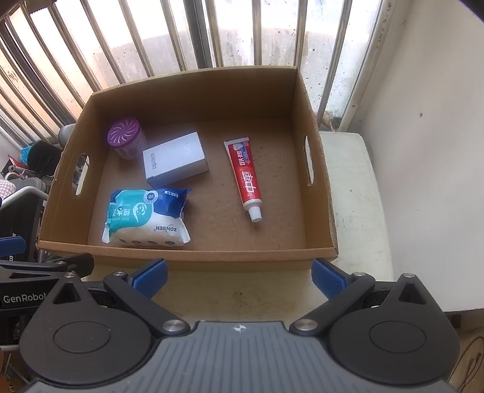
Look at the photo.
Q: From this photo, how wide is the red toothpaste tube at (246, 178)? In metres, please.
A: Roughly 0.029 m.
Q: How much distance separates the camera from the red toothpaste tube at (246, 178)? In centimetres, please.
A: Roughly 32.1 cm.
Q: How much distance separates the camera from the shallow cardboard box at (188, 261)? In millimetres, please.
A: Roughly 197 mm.
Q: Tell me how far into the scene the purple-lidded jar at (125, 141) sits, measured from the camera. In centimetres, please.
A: Roughly 33.1 cm.
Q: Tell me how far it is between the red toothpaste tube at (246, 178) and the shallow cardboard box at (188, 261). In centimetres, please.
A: Roughly 16.3 cm.
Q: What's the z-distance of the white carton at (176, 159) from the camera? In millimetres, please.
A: Roughly 324 mm.
